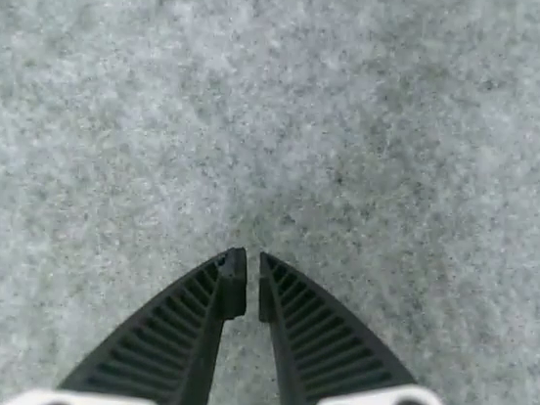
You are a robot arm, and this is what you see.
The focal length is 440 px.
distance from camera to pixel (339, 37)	5.5 inches
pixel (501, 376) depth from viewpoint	5.3 inches
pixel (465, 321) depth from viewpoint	5.3 inches
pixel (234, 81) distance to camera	5.5 inches
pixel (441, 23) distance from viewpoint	5.5 inches
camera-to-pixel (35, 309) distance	5.4 inches
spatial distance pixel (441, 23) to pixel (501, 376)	4.3 inches
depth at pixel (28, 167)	5.5 inches
